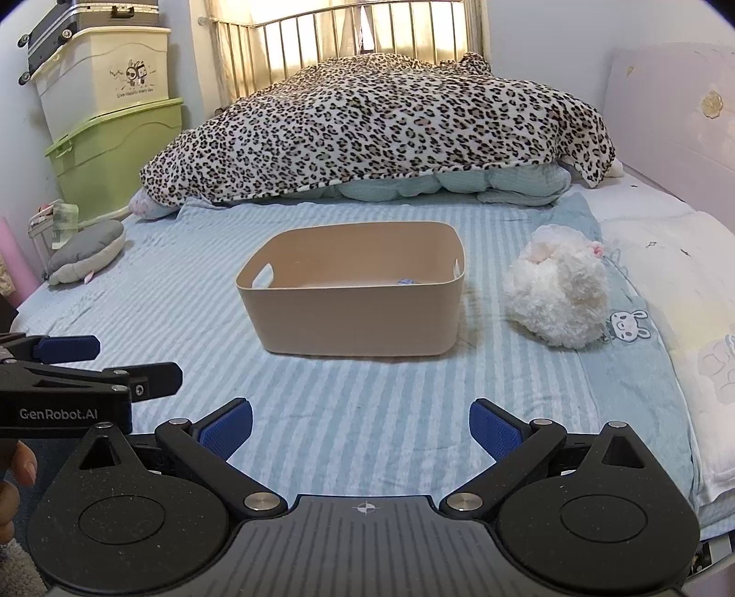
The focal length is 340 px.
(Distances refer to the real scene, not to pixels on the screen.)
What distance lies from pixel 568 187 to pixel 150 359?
1.073 metres

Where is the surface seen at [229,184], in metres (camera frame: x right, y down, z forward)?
(-0.446, -0.442, 0.983)

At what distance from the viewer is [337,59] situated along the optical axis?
1.484m

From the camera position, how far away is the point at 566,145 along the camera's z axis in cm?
74.0

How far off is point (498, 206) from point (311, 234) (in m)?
0.549

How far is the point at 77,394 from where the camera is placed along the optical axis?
0.096 metres

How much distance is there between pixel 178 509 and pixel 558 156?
104.5 cm

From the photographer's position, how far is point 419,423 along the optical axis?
36.5cm

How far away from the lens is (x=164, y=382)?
0.162 meters

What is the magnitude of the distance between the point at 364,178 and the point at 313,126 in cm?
21.3

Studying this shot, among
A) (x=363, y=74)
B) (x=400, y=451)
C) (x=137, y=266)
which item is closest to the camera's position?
(x=400, y=451)

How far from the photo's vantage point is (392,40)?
5.084 feet

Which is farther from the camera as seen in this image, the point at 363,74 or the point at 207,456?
the point at 363,74

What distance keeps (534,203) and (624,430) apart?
0.960m

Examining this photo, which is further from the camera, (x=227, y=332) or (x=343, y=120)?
(x=343, y=120)

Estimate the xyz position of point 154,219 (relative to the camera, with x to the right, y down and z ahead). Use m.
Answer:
(-0.804, -0.386, 1.072)

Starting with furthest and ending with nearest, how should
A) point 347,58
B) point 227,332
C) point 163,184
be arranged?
point 347,58 → point 163,184 → point 227,332

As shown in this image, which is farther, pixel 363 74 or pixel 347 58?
pixel 347 58

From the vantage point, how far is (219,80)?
1452mm

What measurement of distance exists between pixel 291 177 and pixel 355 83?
35.2cm

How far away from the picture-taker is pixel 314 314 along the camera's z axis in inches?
15.94

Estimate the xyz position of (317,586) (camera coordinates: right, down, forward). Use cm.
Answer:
(-0.7, 3.8, 3.8)

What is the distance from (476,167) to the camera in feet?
2.621
